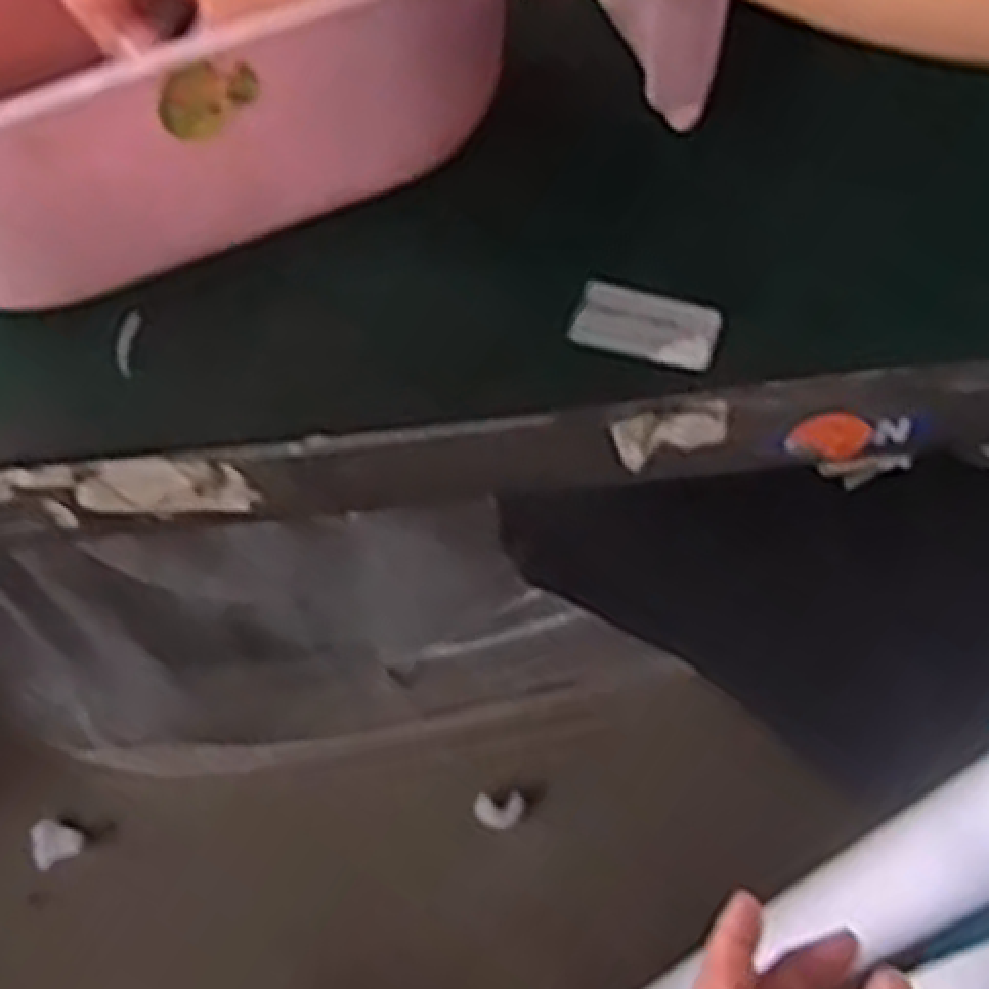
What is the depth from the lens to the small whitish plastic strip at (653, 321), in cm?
45.5
